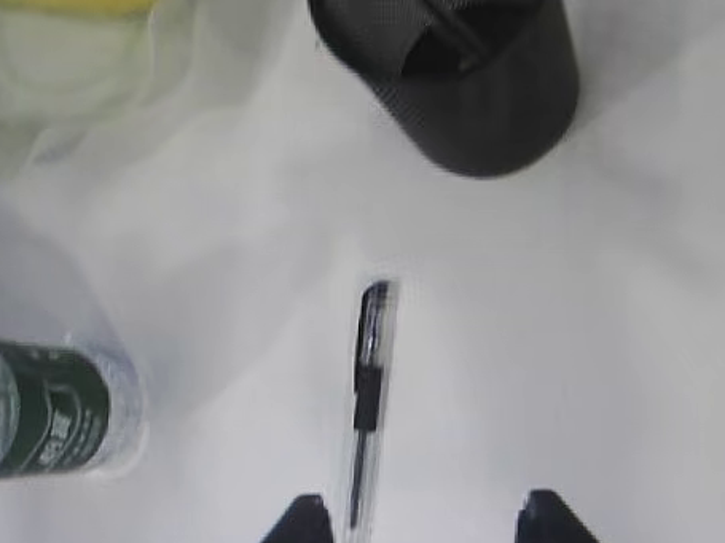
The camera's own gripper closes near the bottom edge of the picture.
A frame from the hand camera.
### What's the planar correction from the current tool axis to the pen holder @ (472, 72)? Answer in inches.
You'd move 0.8 inches to the right and 2.0 inches up.

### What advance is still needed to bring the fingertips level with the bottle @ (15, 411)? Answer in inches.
Around 6.6 inches forward.

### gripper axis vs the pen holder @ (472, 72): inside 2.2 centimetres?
No.

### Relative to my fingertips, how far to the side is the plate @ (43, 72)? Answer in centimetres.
About 19.0 centimetres to the left.

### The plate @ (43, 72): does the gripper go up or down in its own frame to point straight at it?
For pointing at the plate @ (43, 72), the required vertical shift in gripper coordinates is up.

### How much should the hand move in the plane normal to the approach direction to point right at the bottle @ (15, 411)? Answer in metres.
The alignment correction needed for the bottle @ (15, 411) in the gripper's own frame is 0.150 metres to the left and 0.071 metres down.

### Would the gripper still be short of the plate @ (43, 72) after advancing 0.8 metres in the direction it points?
No.

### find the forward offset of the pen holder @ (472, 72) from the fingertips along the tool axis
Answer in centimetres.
About 15.9 centimetres, forward only.

